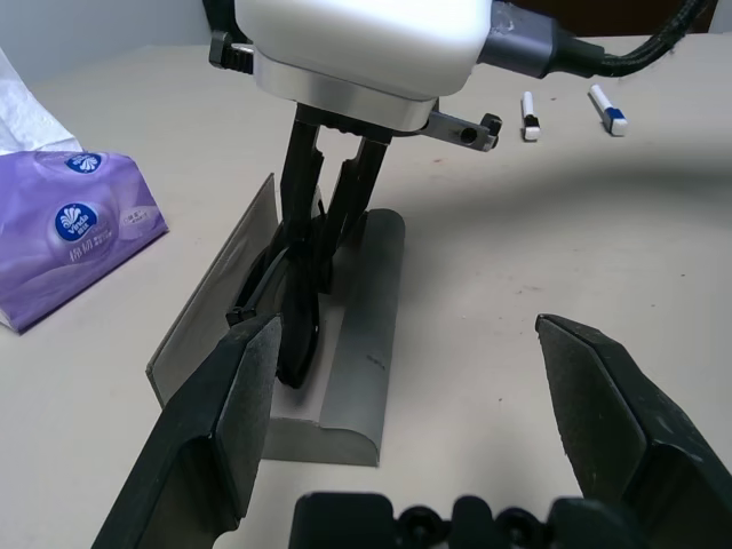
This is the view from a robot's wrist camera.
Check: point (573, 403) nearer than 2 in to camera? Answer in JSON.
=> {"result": false}
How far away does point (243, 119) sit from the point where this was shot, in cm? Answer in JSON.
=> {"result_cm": 52.1}
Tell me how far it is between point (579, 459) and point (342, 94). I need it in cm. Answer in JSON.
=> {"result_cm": 10.2}
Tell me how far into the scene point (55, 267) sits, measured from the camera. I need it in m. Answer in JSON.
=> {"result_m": 0.268}
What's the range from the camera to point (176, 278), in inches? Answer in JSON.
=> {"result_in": 11.3}
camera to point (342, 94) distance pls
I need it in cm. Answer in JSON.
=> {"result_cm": 11.5}
